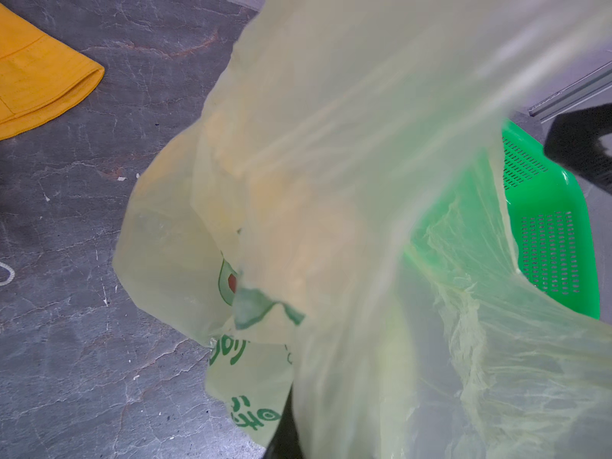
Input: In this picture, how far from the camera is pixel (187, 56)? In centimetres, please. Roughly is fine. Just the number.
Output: 32
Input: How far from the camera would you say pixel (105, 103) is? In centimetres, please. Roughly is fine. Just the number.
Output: 28
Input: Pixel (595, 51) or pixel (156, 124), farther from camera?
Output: pixel (595, 51)
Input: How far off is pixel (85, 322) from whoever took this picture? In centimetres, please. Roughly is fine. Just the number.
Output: 24
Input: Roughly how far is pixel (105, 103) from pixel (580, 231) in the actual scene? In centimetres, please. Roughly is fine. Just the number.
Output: 68
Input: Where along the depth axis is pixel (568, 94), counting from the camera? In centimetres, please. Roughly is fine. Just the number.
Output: 58
